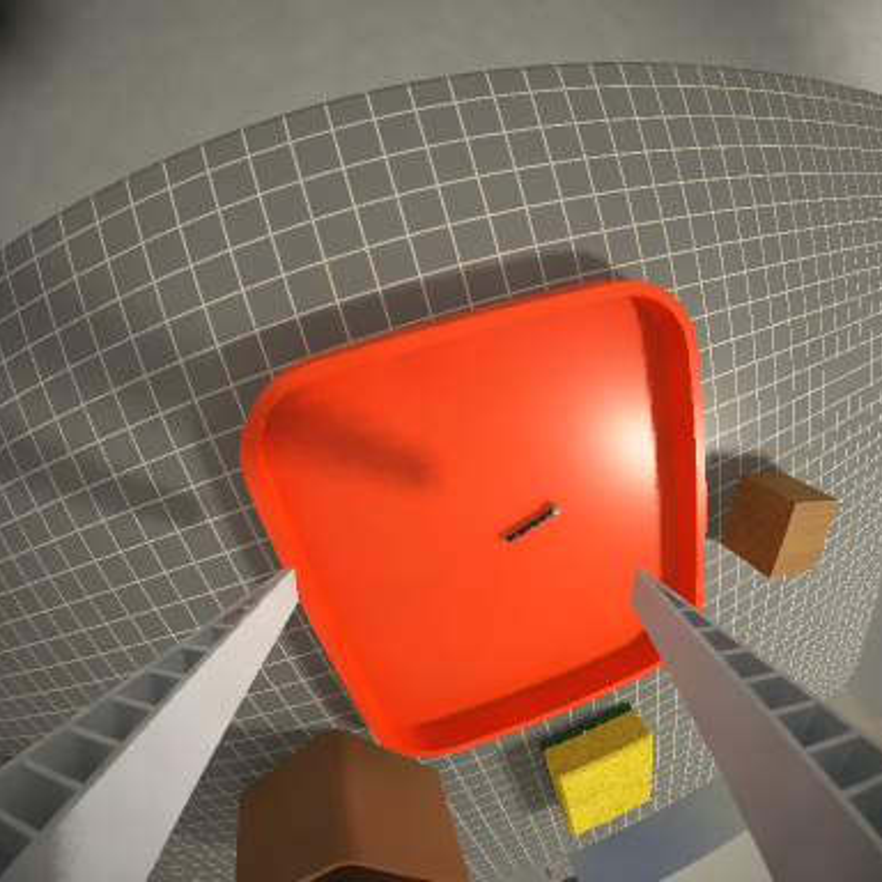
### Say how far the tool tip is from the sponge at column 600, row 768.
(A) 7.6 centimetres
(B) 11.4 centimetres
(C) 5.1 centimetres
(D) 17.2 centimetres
D

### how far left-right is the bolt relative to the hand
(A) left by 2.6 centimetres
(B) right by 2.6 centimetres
B

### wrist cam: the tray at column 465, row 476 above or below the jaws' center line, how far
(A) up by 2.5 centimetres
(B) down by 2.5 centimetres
A

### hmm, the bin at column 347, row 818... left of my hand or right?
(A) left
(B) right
A

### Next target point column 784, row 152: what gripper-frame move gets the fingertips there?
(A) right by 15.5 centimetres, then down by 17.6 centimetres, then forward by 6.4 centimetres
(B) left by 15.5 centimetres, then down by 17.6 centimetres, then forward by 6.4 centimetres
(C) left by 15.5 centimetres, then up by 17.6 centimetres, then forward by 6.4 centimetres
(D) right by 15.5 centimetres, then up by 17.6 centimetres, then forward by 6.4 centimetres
D

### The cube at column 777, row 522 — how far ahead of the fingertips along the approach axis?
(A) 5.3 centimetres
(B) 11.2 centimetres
A

